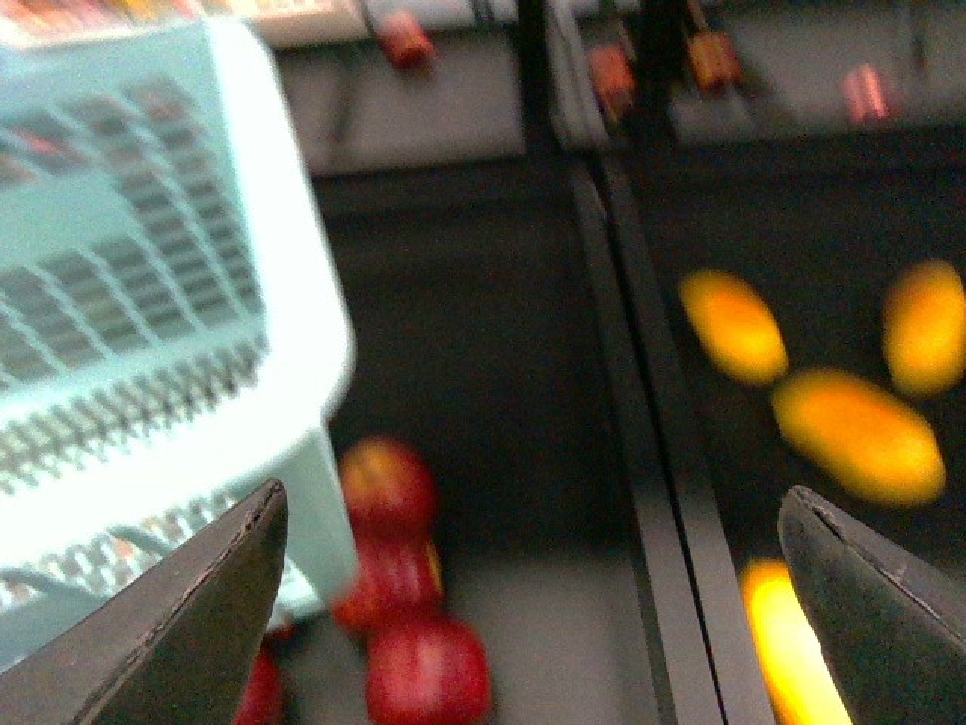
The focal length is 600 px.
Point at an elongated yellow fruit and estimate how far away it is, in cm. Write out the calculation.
Position in the image: (735, 328)
Edge pixels: (701, 343), (768, 309)
Apparent size = sqrt((768 - 701)^2 + (343 - 309)^2) = 75 px
Physical size: about 7.1 cm
Distance = focal length * physical size / apparent size = 600 * 7.1 / 75 = 56.8 cm
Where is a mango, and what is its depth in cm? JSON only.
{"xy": [916, 355], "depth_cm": 53.0}
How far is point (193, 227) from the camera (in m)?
0.342
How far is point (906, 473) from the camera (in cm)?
44.9
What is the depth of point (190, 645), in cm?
7.2
